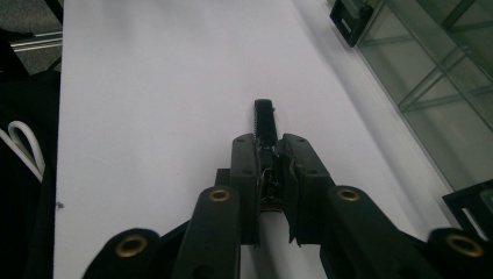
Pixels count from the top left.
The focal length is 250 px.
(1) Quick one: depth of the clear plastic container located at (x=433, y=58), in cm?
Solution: I'd estimate 10.5cm.
